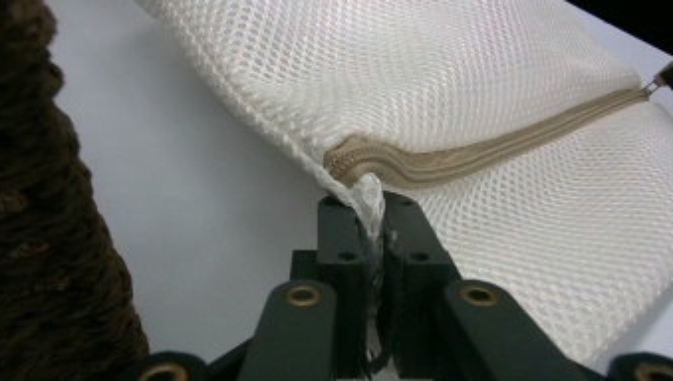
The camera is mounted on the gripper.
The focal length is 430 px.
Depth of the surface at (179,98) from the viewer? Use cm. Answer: 23 centimeters
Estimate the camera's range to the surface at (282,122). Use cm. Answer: 12 centimeters
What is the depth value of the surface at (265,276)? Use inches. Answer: 6 inches
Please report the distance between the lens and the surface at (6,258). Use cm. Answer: 6 centimeters
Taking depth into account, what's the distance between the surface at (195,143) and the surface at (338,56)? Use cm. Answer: 8 centimeters
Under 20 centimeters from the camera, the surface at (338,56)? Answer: yep
